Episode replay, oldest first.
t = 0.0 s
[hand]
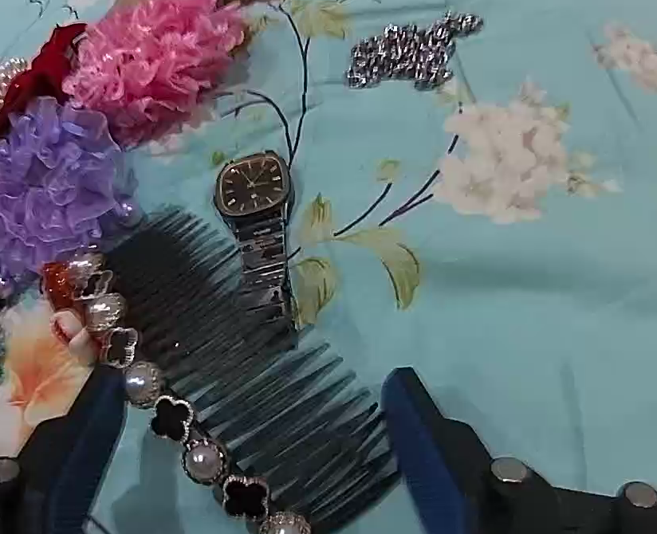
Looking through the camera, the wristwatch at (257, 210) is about 0.178m away.
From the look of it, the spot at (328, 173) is 0.181m from the camera.
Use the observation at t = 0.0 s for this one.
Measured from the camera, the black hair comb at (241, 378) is 0.116m away.
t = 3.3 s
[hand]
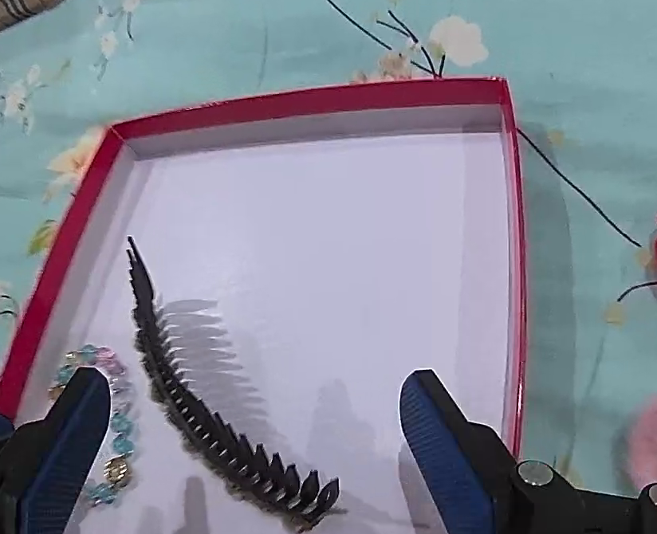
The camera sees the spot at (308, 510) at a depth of 0.151m.
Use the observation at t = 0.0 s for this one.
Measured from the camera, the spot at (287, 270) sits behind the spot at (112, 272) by 0.028m.
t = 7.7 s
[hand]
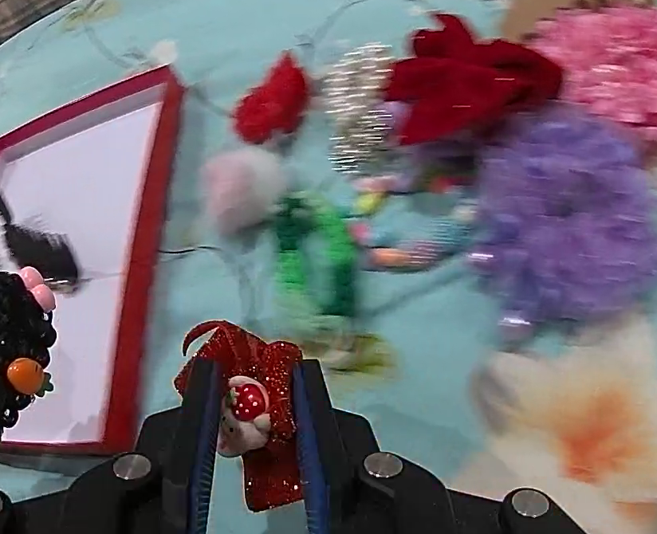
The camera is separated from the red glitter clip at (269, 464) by 0.117m.
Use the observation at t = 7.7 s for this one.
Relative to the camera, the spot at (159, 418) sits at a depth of 0.092m.
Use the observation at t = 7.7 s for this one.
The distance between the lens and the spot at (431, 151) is 0.206m.
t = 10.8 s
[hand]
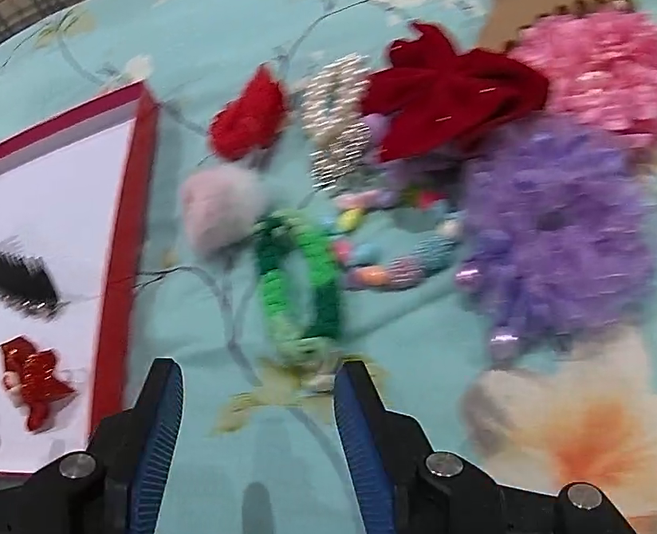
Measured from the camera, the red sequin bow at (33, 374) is 0.228m away.
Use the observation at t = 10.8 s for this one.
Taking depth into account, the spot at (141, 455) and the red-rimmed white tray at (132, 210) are 0.227m apart.
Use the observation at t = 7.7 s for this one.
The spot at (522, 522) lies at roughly 0.068m from the camera.
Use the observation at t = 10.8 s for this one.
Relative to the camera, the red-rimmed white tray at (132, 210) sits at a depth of 0.278m.
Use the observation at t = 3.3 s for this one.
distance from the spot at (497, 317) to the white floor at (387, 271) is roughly 0.047m
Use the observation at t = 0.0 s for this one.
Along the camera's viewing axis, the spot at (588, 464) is 0.103m out.
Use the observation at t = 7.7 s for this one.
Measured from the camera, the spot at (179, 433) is 0.087m away.
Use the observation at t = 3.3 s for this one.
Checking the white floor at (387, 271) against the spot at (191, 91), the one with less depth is the white floor at (387, 271).
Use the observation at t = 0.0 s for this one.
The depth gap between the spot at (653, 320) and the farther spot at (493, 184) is 0.037m.
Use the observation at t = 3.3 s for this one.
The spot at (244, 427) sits 0.175m from the camera.
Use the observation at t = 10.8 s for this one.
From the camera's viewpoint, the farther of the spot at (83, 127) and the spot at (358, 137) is the spot at (83, 127).
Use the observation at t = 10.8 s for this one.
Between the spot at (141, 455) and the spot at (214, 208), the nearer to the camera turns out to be the spot at (141, 455).
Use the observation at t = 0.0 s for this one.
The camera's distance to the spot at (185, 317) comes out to 0.124m.
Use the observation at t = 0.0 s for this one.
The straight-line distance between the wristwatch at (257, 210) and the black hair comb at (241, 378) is 0.079m.
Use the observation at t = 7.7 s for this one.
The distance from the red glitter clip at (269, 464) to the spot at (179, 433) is 0.038m.
